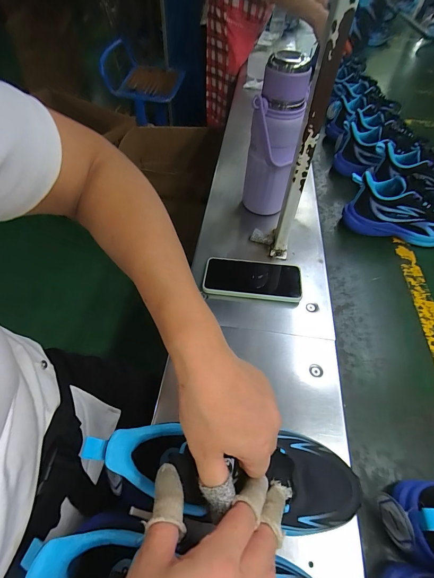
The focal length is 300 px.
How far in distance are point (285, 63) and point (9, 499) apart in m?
0.596

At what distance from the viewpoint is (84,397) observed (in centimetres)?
37.7

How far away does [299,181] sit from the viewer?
0.440m

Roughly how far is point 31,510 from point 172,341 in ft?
0.650

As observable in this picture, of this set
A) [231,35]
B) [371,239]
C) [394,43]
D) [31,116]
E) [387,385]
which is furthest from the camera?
[394,43]

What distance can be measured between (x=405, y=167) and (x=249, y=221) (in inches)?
14.04

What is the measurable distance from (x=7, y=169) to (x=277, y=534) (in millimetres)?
301

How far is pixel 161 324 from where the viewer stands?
219 mm

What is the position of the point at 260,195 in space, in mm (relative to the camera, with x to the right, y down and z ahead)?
(85, -184, 586)

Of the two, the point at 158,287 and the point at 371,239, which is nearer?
the point at 158,287

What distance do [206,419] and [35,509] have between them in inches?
7.35

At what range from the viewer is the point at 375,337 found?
0.466 m

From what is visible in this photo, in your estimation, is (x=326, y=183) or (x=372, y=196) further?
(x=326, y=183)

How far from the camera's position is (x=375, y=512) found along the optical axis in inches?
13.00

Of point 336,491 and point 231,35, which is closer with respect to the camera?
point 336,491

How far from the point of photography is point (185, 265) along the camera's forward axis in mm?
244

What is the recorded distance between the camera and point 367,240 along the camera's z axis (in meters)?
0.628

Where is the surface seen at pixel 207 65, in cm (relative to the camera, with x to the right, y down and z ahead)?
(-3.6, -86.4, 115.1)

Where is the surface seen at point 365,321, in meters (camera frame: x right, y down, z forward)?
(0.242, 0.053, 0.486)

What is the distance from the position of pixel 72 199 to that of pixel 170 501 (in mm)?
239

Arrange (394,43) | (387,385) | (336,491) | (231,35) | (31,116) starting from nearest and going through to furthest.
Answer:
(31,116) < (336,491) < (387,385) < (231,35) < (394,43)

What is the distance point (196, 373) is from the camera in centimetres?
20.4

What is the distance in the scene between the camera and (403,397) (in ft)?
1.364
